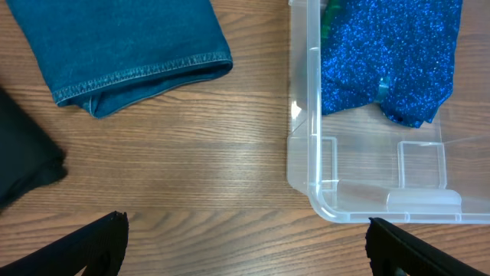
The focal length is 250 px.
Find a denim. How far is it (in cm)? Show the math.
Pixel: (121, 50)
Endpoints: (37, 59), (231, 59)
Size in the image = 231 - 37 = 194 px
True size ≈ 22.0 cm
Distance from the camera = focal length · true size / size in the image = 250 · 22.0 / 194 = 28.4 cm
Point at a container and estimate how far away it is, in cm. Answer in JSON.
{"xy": [373, 168], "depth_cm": 36.2}
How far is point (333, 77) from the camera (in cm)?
32.7
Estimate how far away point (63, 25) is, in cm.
28.1
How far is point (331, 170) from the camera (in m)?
0.353
